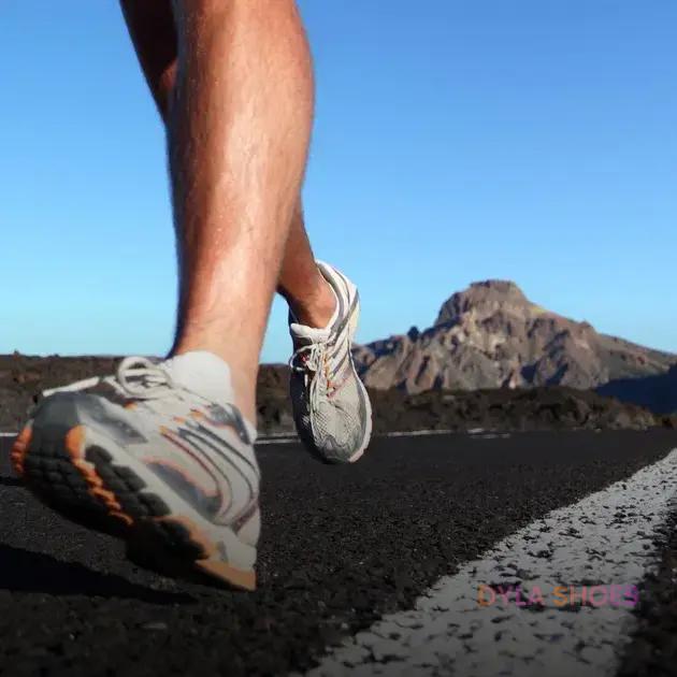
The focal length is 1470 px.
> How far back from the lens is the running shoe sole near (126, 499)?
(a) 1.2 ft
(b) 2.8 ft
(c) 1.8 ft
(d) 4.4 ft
d
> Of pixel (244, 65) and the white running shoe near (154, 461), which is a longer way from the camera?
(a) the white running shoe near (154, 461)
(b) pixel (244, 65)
b
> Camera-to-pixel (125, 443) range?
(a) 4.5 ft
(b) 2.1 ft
a
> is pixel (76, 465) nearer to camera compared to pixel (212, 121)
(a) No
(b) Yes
b
